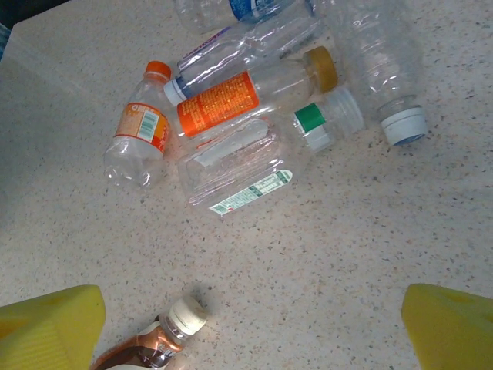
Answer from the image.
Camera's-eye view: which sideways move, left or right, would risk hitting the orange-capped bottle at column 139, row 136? left
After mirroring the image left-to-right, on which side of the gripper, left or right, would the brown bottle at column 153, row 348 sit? right
